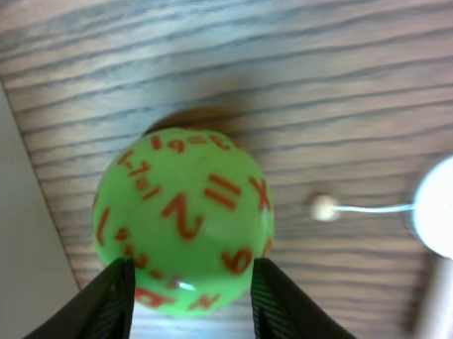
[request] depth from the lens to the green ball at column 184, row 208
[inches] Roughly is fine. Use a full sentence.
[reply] The image puts the green ball at column 184, row 208 at a depth of 4 inches.
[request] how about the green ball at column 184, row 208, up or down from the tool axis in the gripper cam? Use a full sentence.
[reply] In the gripper's camera frame, the direction toward the green ball at column 184, row 208 is up.
